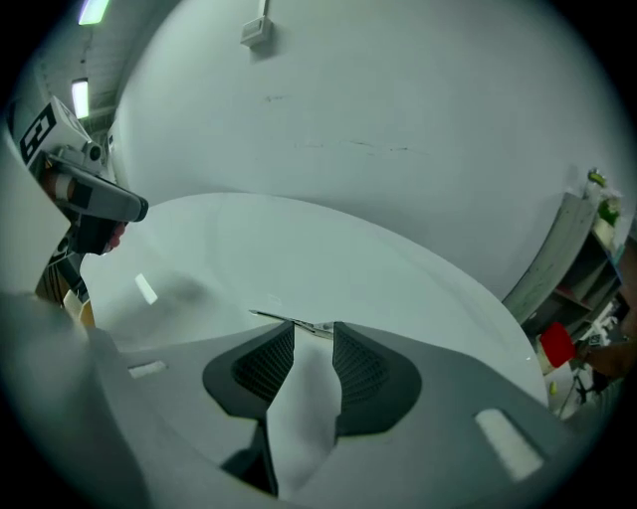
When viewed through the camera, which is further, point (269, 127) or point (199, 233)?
point (269, 127)

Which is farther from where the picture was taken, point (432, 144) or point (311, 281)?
point (432, 144)

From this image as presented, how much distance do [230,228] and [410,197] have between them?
43.7 centimetres

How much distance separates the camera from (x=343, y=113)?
11.60 inches

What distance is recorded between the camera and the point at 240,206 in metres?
0.403

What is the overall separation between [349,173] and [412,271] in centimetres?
29.5

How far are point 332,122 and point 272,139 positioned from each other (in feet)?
0.632

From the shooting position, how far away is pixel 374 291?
17.8 centimetres

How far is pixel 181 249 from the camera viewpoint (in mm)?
227

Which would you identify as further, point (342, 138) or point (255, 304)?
point (342, 138)

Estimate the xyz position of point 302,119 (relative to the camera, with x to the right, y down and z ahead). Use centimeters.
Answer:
(-3.8, -36.0, 33.4)

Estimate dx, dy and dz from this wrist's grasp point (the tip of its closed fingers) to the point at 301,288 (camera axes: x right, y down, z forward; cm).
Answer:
(-1.1, -0.8, 7.1)

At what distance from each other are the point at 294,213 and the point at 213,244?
199 millimetres

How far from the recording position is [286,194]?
1.550 ft

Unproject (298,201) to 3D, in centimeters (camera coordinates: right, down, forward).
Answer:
(-5.5, -15.4, 44.6)

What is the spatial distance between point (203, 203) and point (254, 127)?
1.001 ft

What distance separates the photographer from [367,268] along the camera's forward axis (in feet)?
0.700

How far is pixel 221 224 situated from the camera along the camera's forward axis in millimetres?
310

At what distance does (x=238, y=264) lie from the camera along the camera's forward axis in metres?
0.205

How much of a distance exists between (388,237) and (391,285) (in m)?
0.142

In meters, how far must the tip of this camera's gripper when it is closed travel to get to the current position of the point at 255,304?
0.077

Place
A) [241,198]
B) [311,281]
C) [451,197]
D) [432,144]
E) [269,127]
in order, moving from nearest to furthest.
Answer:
[311,281]
[432,144]
[451,197]
[269,127]
[241,198]

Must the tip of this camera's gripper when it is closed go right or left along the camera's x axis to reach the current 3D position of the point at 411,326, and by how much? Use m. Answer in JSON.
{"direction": "right", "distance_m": 0.111}

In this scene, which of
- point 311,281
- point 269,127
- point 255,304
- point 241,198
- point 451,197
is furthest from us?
point 241,198

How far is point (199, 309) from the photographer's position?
0.459ft

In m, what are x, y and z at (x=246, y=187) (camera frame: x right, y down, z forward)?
(-0.263, -0.242, 0.516)

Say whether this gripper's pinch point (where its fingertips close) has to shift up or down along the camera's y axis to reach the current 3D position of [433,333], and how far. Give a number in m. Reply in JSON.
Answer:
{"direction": "down", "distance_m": 0.037}
